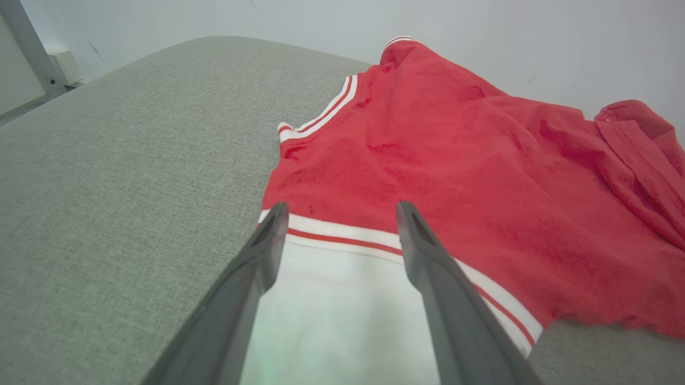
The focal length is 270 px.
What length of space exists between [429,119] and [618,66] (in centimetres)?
52.5

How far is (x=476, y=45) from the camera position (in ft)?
1.702

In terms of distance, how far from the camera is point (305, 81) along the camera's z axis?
0.298m

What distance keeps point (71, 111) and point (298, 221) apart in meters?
0.234

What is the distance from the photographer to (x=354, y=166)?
7.69 inches

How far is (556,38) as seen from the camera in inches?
19.08

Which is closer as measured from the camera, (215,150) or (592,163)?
(215,150)

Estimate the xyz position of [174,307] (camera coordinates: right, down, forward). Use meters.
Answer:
(-0.084, 0.057, 0.127)

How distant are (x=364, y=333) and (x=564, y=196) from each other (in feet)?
0.673

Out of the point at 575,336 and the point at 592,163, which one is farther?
the point at 592,163

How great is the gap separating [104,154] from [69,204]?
1.82 inches

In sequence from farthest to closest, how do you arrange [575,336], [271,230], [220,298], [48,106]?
[48,106] > [575,336] > [271,230] > [220,298]

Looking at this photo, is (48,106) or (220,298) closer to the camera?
(220,298)

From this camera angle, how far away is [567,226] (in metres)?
0.169

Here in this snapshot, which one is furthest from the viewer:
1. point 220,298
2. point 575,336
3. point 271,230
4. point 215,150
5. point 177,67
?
point 177,67

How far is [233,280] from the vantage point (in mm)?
71

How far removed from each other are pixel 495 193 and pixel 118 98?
0.332 meters

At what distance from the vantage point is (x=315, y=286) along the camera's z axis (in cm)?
13.7

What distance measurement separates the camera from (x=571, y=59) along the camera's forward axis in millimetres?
499

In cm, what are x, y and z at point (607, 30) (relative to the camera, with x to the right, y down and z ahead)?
(47.4, -29.2, 46.1)

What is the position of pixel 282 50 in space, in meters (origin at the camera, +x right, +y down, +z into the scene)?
(-0.084, -0.202, 0.381)

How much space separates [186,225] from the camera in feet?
0.507

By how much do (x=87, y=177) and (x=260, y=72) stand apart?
0.199 m
